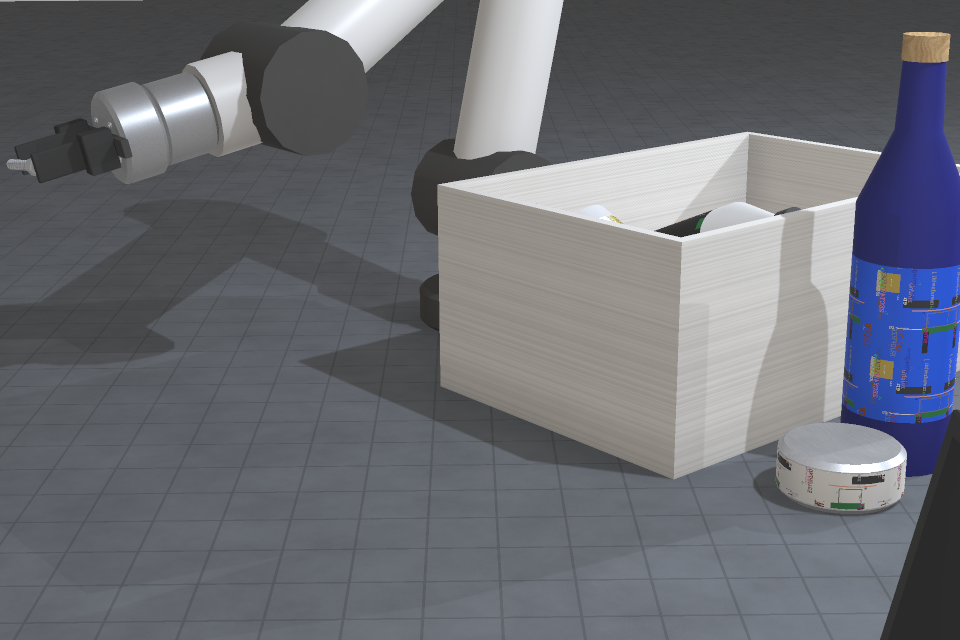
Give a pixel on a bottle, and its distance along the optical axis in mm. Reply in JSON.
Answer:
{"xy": [908, 270], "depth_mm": 963}

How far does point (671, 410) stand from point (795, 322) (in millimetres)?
133

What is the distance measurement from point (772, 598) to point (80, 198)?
4.399 ft

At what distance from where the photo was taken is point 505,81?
4.240 feet

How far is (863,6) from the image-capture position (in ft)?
15.927

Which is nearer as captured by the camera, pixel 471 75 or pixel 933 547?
pixel 933 547

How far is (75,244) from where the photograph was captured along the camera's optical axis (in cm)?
167.8

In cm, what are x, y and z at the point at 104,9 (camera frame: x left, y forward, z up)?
(129.3, 495.2, 106.9)

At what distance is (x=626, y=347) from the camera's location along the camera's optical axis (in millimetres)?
1014

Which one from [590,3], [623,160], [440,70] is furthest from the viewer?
[590,3]

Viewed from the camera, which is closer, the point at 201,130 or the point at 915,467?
the point at 915,467

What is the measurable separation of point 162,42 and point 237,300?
2610 mm

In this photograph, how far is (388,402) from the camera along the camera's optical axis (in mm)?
1156

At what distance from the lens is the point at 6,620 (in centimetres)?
81.6

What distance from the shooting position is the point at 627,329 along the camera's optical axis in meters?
1.009

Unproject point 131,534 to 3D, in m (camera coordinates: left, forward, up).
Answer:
(0.224, 0.923, -0.138)

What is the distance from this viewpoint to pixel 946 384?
994 millimetres

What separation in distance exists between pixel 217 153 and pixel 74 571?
39.0 cm
